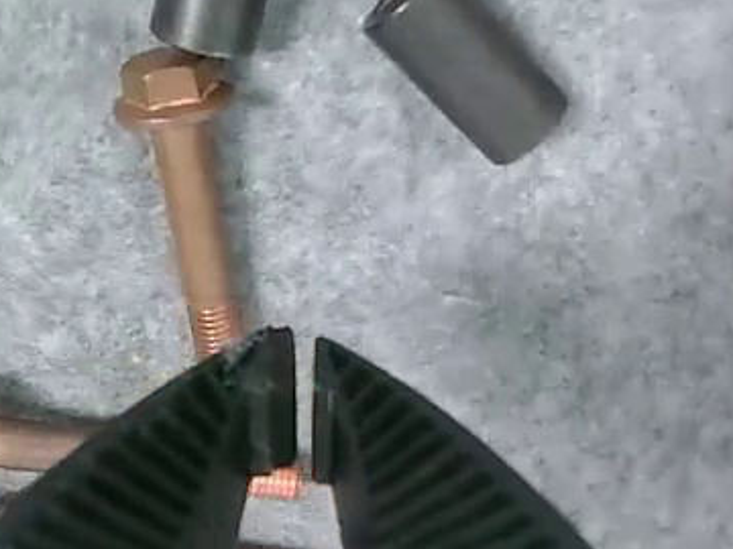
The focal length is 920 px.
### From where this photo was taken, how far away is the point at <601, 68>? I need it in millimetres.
The depth is 167 mm.

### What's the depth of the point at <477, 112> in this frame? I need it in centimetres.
Close to 15.3 cm.

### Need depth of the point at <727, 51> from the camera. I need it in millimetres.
It's roughly 167 mm from the lens.

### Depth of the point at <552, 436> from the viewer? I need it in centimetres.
The camera is 20.1 cm from the point at <552, 436>.

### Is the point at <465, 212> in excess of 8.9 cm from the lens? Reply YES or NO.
YES

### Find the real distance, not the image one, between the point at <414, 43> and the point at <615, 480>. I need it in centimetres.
I'd say 11.3 cm.

